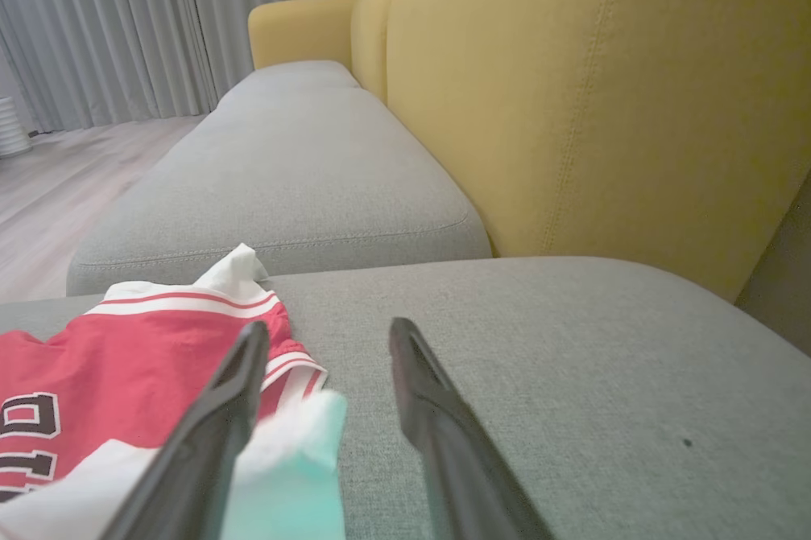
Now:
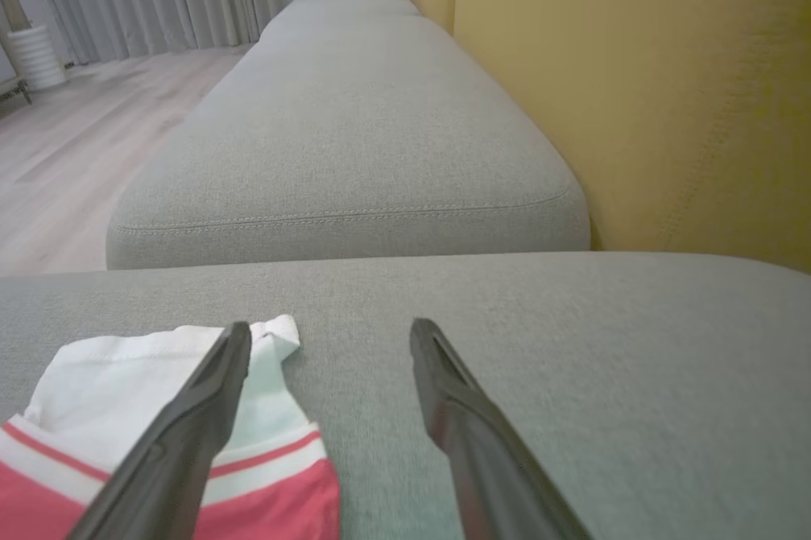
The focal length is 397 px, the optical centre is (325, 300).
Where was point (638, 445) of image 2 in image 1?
[474, 373]
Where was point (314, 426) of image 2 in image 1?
hidden
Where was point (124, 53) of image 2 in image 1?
[88, 122]
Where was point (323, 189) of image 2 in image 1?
[262, 224]
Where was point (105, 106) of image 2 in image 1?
[68, 170]
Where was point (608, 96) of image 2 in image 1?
[491, 143]
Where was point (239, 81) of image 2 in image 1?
[194, 142]
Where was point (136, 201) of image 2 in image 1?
[96, 242]
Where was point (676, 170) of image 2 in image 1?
[542, 195]
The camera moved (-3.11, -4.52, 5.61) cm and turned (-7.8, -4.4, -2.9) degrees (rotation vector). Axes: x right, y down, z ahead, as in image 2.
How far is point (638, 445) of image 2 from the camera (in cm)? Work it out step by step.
Same point in image 1: (474, 373)
Lens distortion: small
Corrected for the turn = (474, 373) rotated by (7.8, 4.4, 2.9) degrees = (504, 328)
Parallax in x = 504 - 638 = -134 px
Pixels from centre = 504 - 325 = 179 px
Depth = (focal length × move right - pixels from centre × move ahead) / parallax = (397 × (-3.11) - 179 × 5.61) / (-134) = (-1234.67 - 1004.19) / (-134) = -2238.86 / (-134) = 16.7 cm
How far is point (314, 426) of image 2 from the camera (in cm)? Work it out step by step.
Same point in image 1: hidden, so can't triangulate
Depth by eye ≈ 17.2 cm
